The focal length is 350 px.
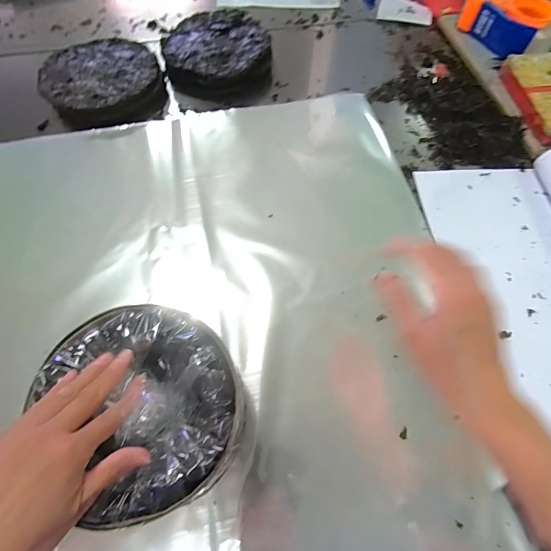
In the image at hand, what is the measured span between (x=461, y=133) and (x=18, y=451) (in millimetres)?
694

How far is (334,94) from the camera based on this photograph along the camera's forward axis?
0.66 meters

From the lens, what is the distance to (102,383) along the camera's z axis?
1.003 ft

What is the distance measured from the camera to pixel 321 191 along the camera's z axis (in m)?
0.56

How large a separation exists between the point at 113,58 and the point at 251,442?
0.70 m

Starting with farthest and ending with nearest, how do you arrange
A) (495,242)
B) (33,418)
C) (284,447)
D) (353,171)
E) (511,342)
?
(353,171) → (495,242) → (511,342) → (284,447) → (33,418)

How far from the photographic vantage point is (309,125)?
24.30 inches

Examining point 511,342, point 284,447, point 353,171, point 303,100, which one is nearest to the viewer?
point 284,447

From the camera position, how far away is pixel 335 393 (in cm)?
42.7

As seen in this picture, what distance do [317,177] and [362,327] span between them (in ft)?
0.85

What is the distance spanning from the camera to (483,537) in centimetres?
37.1

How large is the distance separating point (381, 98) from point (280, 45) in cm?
24.6

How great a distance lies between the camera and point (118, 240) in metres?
0.51

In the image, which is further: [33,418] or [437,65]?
[437,65]

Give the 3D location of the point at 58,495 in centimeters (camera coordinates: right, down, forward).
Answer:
(-14.9, 15.1, 24.1)

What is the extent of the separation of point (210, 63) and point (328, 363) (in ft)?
1.83

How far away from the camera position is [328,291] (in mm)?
469

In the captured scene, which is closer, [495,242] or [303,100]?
[495,242]

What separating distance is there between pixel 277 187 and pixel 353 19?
50.8cm

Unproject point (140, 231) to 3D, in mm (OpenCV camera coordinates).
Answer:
(-198, -64, 514)

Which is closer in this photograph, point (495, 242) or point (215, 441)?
point (215, 441)

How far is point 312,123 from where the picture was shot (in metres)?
0.62

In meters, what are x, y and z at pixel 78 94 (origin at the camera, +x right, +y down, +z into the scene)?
(-0.341, -0.312, 0.608)
